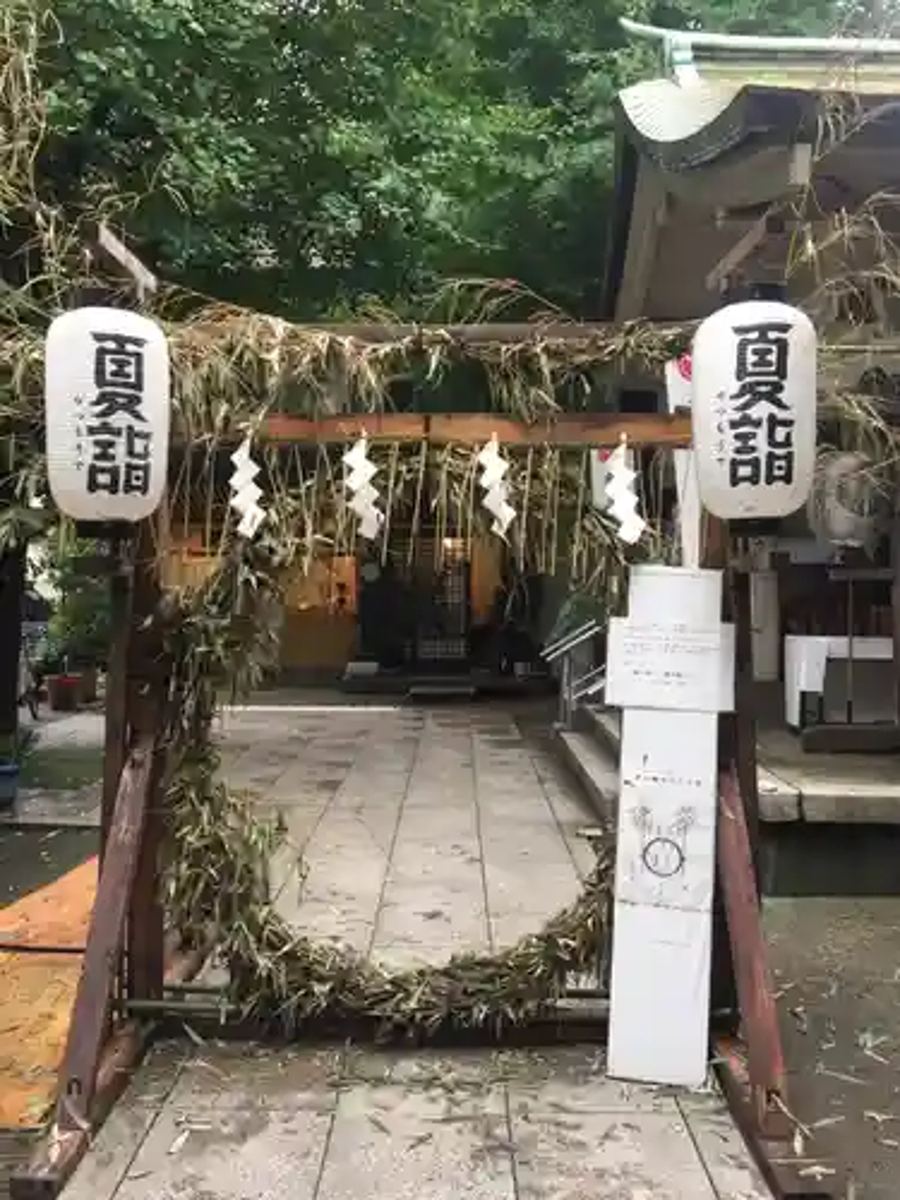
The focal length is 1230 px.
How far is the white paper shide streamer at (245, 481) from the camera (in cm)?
457.4
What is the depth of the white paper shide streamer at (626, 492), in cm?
455.9
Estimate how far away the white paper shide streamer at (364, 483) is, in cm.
460.9
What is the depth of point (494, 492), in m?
4.625
